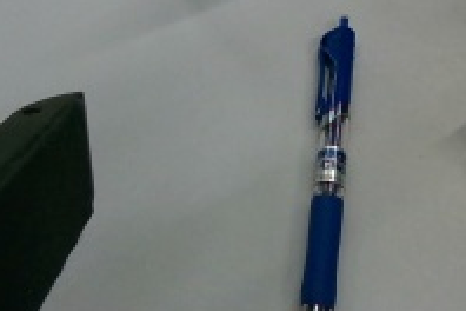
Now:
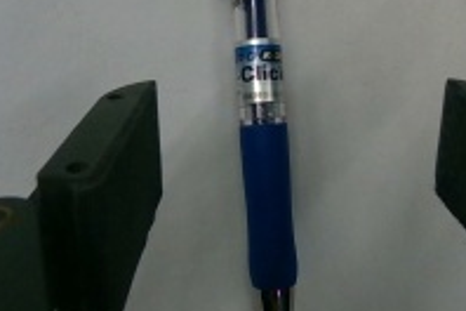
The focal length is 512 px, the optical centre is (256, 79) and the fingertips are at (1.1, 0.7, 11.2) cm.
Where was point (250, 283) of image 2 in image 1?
[296, 309]
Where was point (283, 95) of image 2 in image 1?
[343, 184]
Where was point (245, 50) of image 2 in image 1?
[326, 151]
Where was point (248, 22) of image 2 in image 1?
[330, 138]
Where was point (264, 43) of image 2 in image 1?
[338, 149]
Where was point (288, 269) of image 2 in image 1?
[330, 294]
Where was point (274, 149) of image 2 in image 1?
[333, 212]
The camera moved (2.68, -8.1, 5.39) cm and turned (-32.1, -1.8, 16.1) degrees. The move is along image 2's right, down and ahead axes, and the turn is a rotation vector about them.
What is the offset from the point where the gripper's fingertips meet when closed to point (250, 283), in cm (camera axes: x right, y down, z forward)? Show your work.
Same point in image 1: (296, 309)
Lens distortion: small
With the camera's turn undone = (296, 309) rotated by (32.1, 1.8, -16.1) degrees = (328, -9)
Parallax in y = -9 − 283 = -292 px
Pixels from centre = -9 − 79 = -88 px
Depth = (focal length × move down − pixels from centre × move ahead) ÷ parallax = (512 × (-8.1) − (-88) × 5.39) ÷ (-292) = (-4147.2 − (-474.32)) ÷ (-292) = -3672.88 ÷ (-292) = 12.6 cm
Right of the camera = (x − centre x) × depth ÷ focal length = (250 − 256) × 12.6 ÷ 512 = -0.1 cm
Down from the camera = (y − centre y) × depth ÷ focal length = (283 − 79) × 12.6 ÷ 512 = 5.0 cm
Offset = (right, down, depth) − fingertips = (-0.1, 5.0, 12.6) − (1.1, 0.7, 11.2) = (-1.2, 4.3, 1.4) cm
Is that point where the fingertips would close? no
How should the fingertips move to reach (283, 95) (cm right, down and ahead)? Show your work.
Same point in image 1: (343, 184)
Lens distortion: small
With the camera's turn undone = (343, 184) rotated by (32.1, 1.8, -16.1) degrees = (350, -143)
Parallax in y = -143 − 95 = -238 px
Pixels from centre = -143 − 79 = -222 px
Depth = (focal length × move down − pixels from centre × move ahead) ÷ parallax = (512 × (-8.1) − (-222) × 5.39) ÷ (-238) = (-4147.2 − (-1196.58)) ÷ (-238) = -2950.62 ÷ (-238) = 12.4 cm
Right of the camera = (x − centre x) × depth ÷ focal length = (283 − 256) × 12.4 ÷ 512 = 0.7 cm
Down from the camera = (y − centre y) × depth ÷ focal length = (95 − 79) × 12.4 ÷ 512 = 0.4 cm
Offset = (right, down, depth) − fingertips = (0.7, 0.4, 12.4) − (1.1, 0.7, 11.2) = (-0.4, -0.3, 1.2) cm
Is that point where the fingertips would close? maybe
